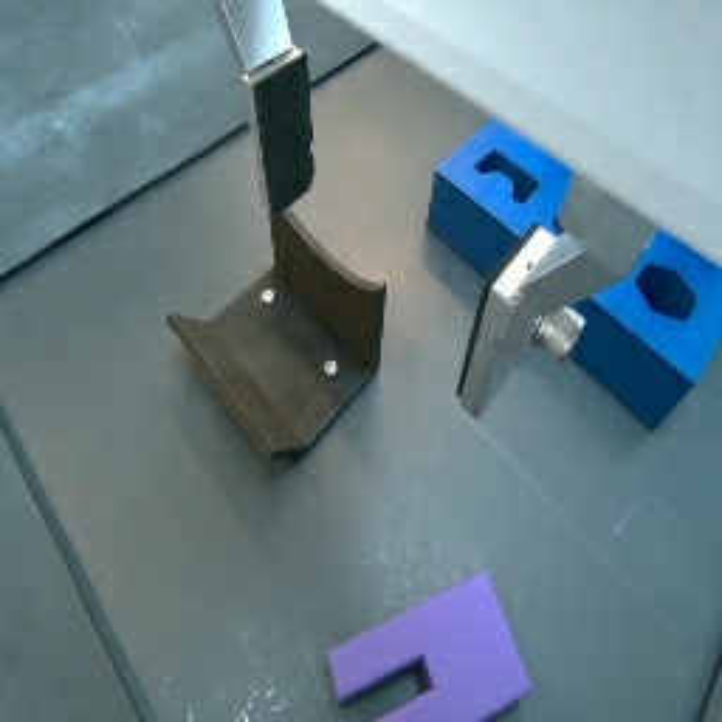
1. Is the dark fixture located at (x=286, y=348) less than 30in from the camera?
yes
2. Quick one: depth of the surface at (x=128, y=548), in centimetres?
28cm from the camera.
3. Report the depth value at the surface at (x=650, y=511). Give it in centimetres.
Approximately 30cm.
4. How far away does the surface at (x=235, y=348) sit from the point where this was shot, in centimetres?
It's roughly 35cm from the lens.
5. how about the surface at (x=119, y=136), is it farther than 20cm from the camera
yes
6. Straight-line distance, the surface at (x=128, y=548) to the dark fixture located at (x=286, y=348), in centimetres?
Looks like 15cm.
